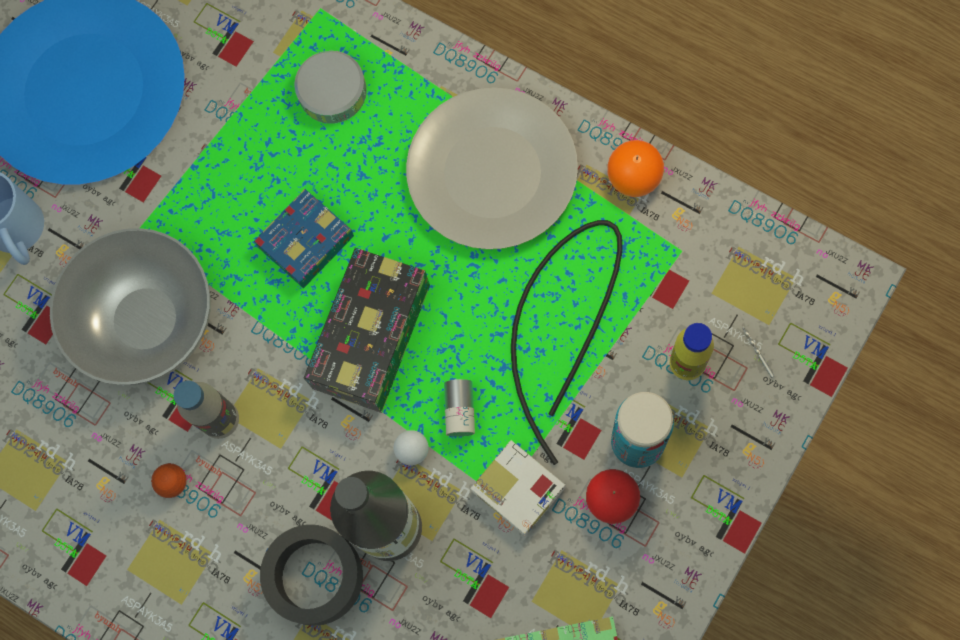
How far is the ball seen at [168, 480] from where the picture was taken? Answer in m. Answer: 1.58
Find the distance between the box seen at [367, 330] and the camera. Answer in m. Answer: 1.59
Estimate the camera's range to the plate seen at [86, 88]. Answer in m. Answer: 1.75
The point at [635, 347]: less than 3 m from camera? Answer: Yes.
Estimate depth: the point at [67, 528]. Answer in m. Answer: 1.61
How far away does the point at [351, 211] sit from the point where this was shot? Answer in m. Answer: 1.69
